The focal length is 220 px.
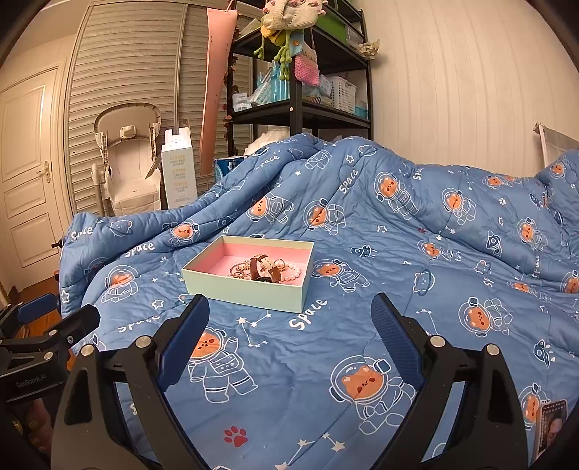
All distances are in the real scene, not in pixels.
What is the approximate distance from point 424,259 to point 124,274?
0.632m

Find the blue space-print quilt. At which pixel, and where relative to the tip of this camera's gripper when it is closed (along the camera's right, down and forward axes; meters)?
[416,260], offset (0.278, 0.023, 0.300)

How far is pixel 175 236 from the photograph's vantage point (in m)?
0.473

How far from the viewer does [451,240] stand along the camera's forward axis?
1.503ft

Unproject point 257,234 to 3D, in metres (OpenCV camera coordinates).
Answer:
(-0.076, 0.002, 0.543)

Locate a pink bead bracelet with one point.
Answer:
(292, 272)

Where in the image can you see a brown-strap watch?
[263,269]

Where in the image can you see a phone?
(552, 423)

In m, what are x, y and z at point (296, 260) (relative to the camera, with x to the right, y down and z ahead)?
(0.014, 0.054, 0.446)

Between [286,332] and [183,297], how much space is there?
0.603ft

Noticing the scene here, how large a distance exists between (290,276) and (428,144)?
1.277 meters

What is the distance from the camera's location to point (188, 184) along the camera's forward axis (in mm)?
718

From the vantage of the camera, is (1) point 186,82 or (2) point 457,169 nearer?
(2) point 457,169

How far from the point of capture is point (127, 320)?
0.831 feet

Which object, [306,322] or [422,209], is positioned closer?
[306,322]

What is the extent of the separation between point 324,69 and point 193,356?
5.793ft

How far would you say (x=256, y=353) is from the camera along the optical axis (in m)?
0.239

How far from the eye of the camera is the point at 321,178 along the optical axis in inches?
20.73

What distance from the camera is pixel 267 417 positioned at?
154 mm

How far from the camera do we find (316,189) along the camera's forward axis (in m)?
0.530

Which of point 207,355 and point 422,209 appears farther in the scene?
point 422,209
